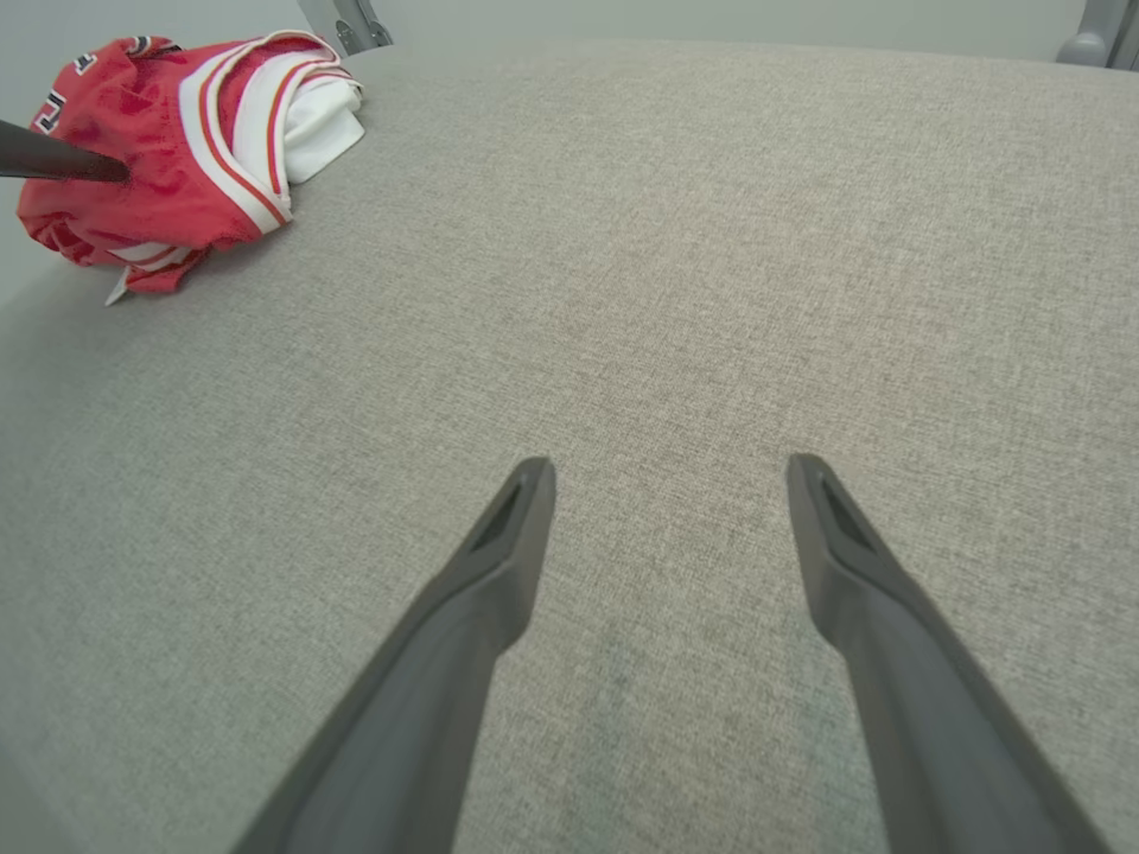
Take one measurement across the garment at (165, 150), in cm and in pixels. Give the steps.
Actual size ≈ 20.6 cm
Edge pixels: (28, 232), (335, 50)
Size in pixels = sqrt((335 - 28)^2 + (232 - 50)^2) = 357 px
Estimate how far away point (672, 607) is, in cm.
15.6
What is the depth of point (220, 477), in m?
0.220
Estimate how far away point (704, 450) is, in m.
0.178
